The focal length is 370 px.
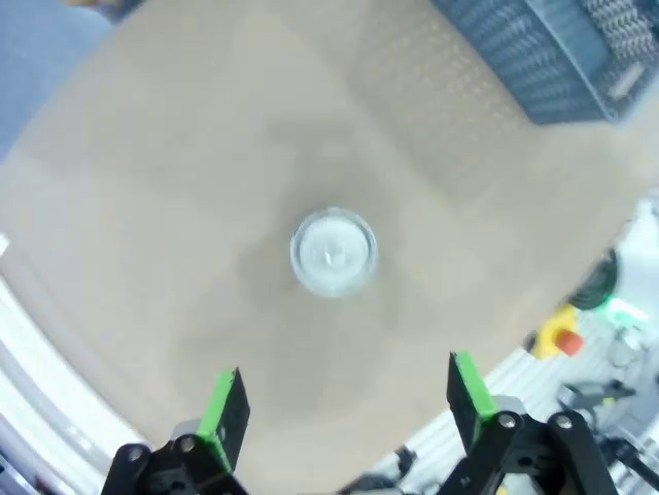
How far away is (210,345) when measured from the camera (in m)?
0.373

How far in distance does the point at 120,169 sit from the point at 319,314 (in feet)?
0.840

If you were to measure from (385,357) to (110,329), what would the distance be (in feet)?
1.012

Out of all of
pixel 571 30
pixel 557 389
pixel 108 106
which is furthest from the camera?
pixel 557 389

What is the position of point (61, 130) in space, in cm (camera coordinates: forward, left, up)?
(30.9, 30.0, 14.8)

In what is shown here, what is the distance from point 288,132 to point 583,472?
1.133 feet

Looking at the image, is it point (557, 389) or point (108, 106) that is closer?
point (108, 106)

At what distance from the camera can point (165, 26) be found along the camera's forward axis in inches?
11.92

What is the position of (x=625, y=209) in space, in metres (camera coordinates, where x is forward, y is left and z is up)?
(0.405, -0.403, 0.079)

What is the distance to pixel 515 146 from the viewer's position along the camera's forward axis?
1.216ft

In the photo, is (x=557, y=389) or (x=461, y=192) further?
(x=557, y=389)

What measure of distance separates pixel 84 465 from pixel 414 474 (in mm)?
552

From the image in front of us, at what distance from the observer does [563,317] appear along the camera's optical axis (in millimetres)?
513

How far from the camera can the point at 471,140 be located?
36.4 centimetres

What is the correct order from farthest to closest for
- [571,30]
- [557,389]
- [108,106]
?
[557,389], [571,30], [108,106]

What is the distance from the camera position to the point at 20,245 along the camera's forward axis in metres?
0.324

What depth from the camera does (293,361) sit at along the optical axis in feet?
1.273

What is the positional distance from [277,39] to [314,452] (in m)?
0.461

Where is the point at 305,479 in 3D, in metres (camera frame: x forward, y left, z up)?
(0.420, 0.040, -0.269)

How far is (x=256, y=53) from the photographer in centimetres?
32.2

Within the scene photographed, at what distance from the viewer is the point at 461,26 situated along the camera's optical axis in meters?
0.322

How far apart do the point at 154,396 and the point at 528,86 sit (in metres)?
0.529
